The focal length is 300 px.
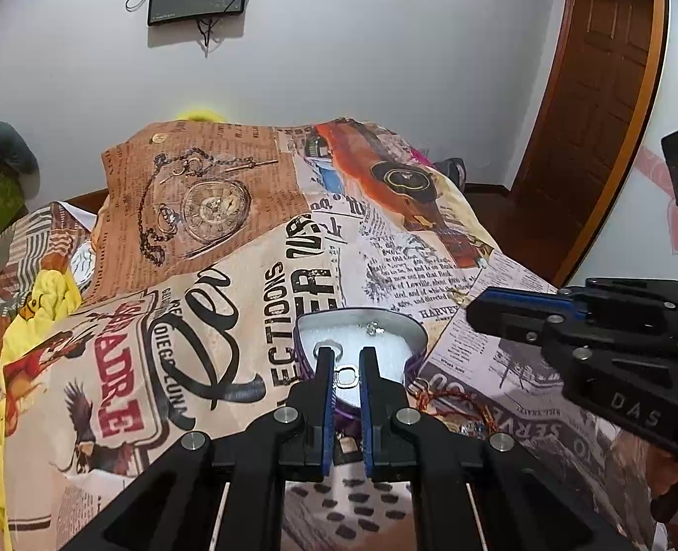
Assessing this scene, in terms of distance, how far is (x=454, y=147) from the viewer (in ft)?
5.591

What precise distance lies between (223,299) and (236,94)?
1.209m

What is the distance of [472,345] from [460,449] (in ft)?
0.686

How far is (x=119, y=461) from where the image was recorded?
0.139 m

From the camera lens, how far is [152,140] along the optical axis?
1.542 feet

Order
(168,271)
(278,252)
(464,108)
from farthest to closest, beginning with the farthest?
(464,108), (168,271), (278,252)

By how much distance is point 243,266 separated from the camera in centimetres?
32.8

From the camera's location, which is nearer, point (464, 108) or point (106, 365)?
point (106, 365)

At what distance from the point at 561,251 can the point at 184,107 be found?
89.38 inches

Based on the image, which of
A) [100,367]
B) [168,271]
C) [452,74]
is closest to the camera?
[100,367]

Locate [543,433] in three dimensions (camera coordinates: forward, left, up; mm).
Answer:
(166, -154, -119)

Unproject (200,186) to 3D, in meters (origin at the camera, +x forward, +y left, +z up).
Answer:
(0.494, 0.253, 0.163)

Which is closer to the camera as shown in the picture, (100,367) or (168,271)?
(100,367)

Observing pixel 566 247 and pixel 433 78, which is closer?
pixel 433 78

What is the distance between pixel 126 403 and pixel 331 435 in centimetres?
20.1

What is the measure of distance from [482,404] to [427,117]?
168.2 centimetres

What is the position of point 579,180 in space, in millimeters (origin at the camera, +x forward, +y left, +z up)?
(1365, -1482, 601)

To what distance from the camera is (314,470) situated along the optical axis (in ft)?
0.216

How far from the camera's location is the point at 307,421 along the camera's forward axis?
0.258 ft

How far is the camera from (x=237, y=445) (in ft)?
0.223

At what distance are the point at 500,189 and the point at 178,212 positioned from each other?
7.455ft

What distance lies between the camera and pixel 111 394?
0.586 ft

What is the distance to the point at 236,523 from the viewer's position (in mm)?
42
